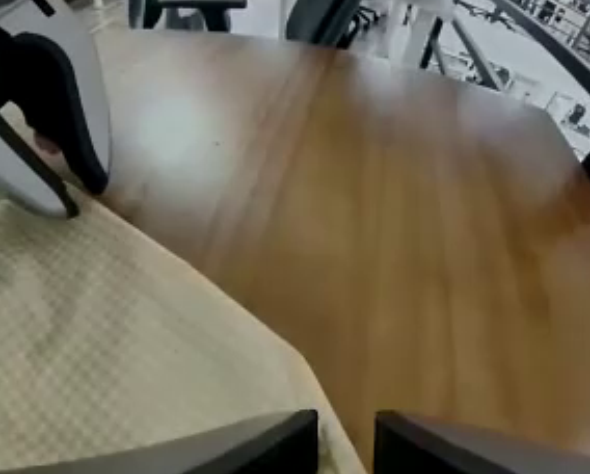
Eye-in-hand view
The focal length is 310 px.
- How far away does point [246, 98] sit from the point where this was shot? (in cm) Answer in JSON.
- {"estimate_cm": 26.3}
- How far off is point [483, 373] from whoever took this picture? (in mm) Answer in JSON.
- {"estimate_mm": 131}
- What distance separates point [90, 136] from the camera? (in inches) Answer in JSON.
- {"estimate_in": 6.3}
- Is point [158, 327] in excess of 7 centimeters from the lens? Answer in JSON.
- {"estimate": true}
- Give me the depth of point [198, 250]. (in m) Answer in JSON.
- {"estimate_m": 0.170}
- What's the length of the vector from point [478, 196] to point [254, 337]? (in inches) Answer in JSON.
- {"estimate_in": 7.4}
